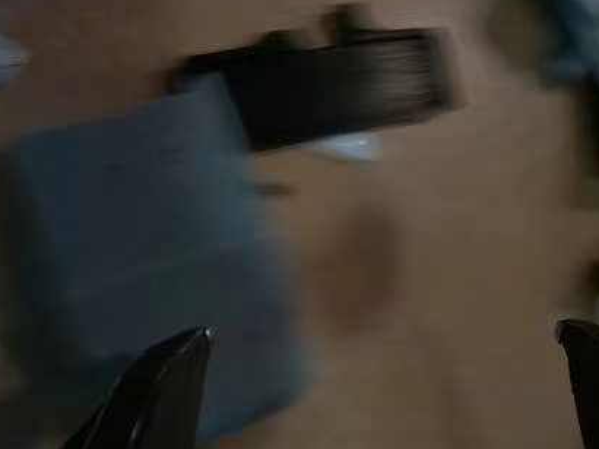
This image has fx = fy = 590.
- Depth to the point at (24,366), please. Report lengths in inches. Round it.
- 5 inches.
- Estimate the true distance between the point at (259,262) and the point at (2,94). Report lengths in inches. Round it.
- 3 inches.
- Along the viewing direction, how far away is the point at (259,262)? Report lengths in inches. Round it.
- 5 inches.
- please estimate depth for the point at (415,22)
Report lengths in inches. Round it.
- 8 inches.
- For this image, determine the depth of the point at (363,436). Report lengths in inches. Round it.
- 7 inches.
